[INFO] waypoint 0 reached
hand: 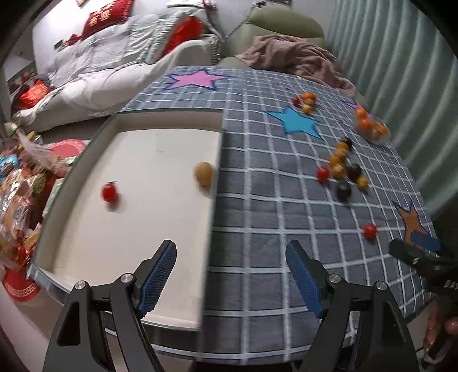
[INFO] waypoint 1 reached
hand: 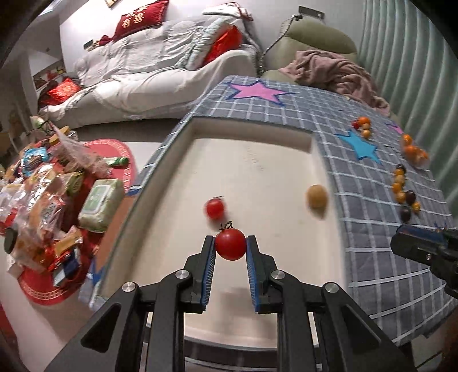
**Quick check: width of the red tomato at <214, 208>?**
1.8 centimeters

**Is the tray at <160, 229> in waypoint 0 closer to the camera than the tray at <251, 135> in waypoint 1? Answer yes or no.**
yes

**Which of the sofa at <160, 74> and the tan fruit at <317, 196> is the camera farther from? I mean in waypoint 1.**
the sofa

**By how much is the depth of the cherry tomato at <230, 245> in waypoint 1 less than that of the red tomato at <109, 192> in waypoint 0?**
6.0 centimeters

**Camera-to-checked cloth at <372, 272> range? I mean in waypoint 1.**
14.3 centimeters

